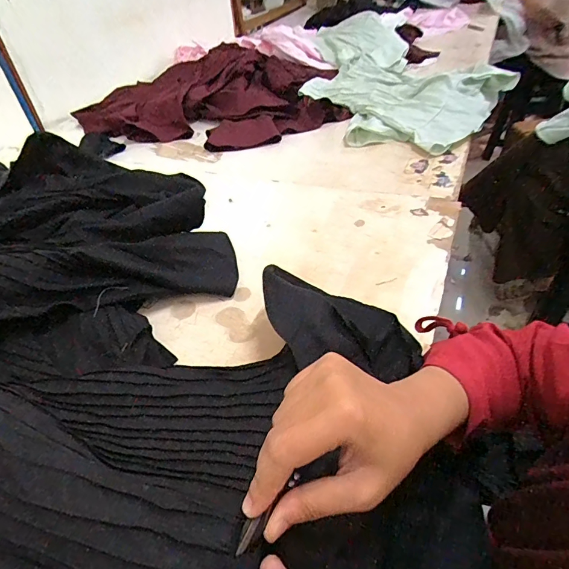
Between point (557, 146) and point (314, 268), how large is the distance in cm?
73.2

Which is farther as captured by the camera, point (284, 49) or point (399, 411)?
point (284, 49)

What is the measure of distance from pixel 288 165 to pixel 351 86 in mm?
422

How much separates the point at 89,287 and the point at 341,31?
1268 millimetres

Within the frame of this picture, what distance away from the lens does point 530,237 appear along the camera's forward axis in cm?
112.4

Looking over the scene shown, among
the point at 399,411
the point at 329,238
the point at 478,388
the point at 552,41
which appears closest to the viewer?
the point at 399,411

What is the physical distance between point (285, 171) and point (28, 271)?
51.2cm

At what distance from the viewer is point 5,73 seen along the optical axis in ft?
3.351

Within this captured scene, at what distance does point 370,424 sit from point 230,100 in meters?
1.060

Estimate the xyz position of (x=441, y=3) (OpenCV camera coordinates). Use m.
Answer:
(0.672, -1.201, 1.704)

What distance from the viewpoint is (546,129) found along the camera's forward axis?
915mm

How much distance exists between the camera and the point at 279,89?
1130 mm

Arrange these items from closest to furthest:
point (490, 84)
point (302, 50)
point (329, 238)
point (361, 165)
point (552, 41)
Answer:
point (329, 238), point (361, 165), point (490, 84), point (302, 50), point (552, 41)

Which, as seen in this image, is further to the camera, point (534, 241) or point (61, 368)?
point (534, 241)

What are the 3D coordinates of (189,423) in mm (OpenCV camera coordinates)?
(-82, 119, 338)

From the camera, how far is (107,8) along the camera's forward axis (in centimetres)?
124.8

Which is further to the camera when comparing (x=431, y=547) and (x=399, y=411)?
(x=431, y=547)

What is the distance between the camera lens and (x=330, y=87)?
1111 mm

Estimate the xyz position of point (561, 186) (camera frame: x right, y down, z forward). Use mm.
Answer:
(653, -232, 945)

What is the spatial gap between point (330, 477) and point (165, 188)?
649 millimetres

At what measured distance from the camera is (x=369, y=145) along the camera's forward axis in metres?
0.899

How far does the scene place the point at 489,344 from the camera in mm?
356

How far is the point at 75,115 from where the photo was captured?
45.42 inches
